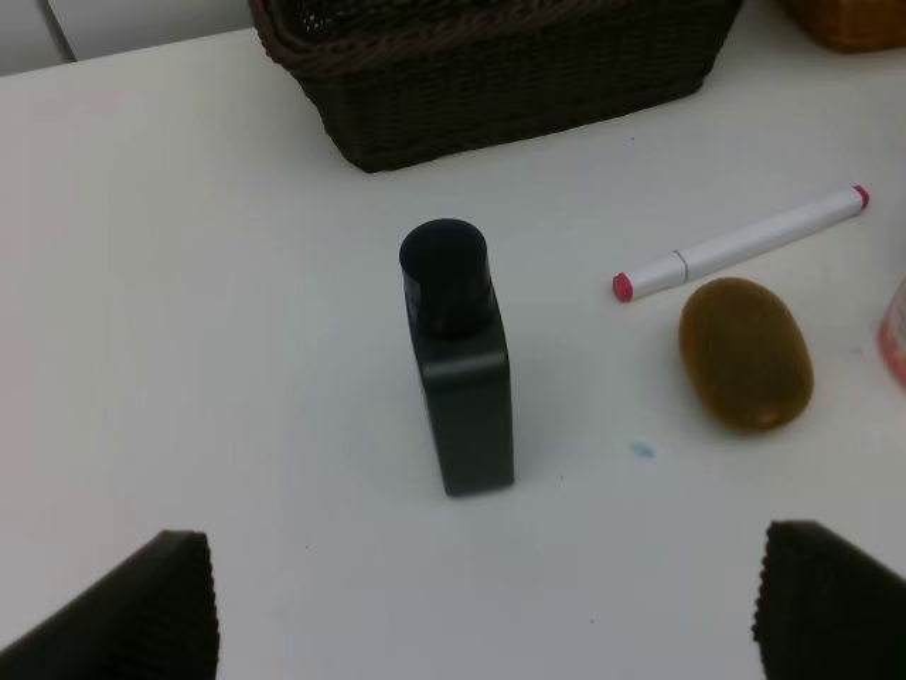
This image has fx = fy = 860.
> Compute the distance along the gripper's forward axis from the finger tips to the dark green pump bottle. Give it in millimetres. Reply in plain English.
190 millimeters or so.
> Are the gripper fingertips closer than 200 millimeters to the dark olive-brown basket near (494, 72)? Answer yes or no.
no
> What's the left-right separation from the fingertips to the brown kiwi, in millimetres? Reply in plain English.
129 millimeters to the right, approximately.
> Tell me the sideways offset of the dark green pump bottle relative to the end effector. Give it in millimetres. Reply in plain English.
4 millimeters to the left, approximately.
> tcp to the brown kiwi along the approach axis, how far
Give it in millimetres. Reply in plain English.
Close to 258 millimeters.
